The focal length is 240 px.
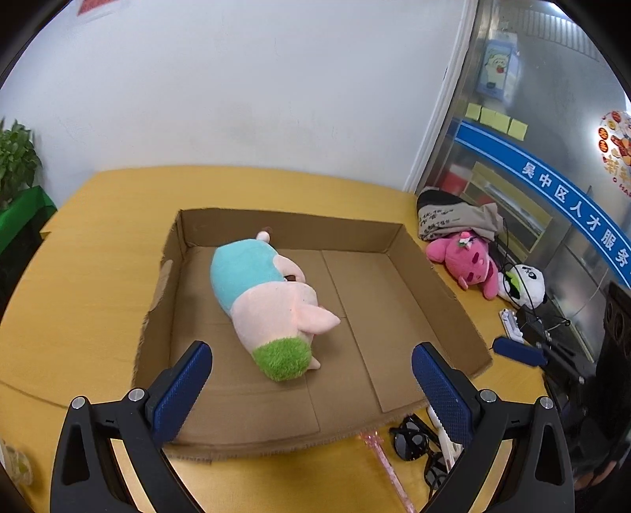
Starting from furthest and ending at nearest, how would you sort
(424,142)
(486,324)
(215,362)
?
(424,142), (486,324), (215,362)

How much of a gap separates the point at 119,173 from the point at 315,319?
2.754 feet

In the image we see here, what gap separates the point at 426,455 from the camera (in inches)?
8.79

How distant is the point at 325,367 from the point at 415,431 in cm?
15.0

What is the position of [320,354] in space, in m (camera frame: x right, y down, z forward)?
(0.012, 0.112, 0.312)

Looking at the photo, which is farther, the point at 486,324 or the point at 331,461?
the point at 486,324

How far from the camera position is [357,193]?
817 millimetres

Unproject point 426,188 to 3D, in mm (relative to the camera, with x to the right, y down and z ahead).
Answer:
(499, -360, 917)

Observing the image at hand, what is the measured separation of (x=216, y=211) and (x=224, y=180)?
0.361 meters

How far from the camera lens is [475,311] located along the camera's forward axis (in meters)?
0.480

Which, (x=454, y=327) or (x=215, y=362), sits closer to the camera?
(x=215, y=362)

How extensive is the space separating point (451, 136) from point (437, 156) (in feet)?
0.404

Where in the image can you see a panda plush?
[528,284]

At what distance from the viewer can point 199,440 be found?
190 mm

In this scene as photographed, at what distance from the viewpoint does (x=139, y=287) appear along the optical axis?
12.25 inches

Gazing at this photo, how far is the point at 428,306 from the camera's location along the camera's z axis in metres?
0.413

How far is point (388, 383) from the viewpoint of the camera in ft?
0.981

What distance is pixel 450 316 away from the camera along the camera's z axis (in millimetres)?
361
